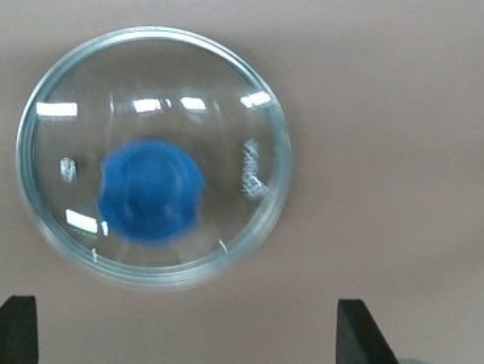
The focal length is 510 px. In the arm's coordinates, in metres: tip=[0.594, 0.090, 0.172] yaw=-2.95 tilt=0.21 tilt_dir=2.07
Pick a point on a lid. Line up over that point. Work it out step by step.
Lid: pixel (155, 146)
Going straight down, the gripper lands at: (188, 162)
Offset right in the picture ≈ -0.017 m
Offset up in the picture ≈ 0.010 m
Picture right, in the arm's axes = (cos(yaw), sin(yaw)) = (cos(-2.95), sin(-2.95)) = (-0.982, -0.190)
Picture up, in the arm's axes = (-sin(yaw), cos(yaw)) = (0.190, -0.982)
Move = offset right × picture right + offset up × picture up = -0.017 × (-0.982, -0.190) + 0.010 × (0.190, -0.982) = (0.019, -0.007) m
Goal = tip + move = (0.594, 0.090) + (0.019, -0.007) = (0.613, 0.083) m
Length of the move = √(0.019² + (-0.007)²) = 0.02025 m
Already lined up (within 0.02 m)? 0.02025 ≥ 0.02, so no
